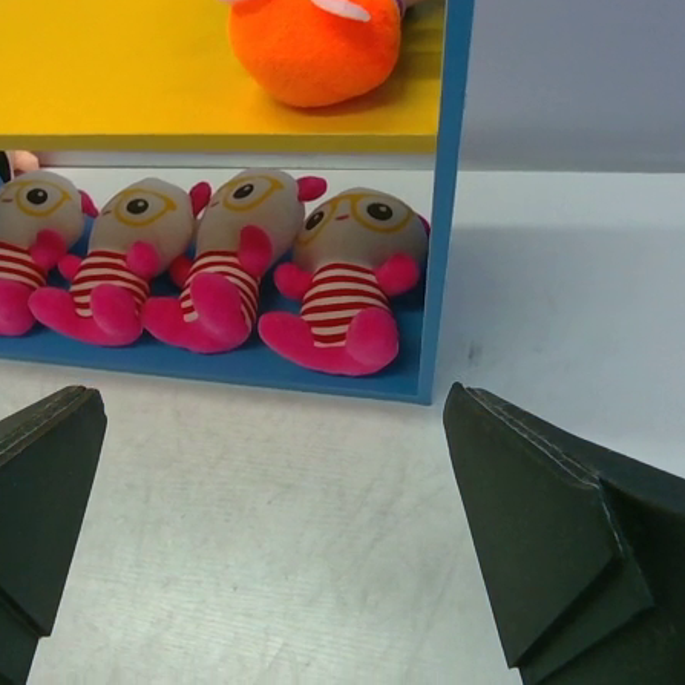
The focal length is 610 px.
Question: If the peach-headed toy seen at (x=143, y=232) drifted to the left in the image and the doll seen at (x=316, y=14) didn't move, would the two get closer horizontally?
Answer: no

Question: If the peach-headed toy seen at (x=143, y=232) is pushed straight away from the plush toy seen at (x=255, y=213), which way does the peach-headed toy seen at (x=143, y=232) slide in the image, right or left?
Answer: left

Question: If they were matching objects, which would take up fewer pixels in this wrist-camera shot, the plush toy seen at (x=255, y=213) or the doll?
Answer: the plush toy

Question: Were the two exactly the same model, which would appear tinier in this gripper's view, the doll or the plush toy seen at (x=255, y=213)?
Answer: the plush toy

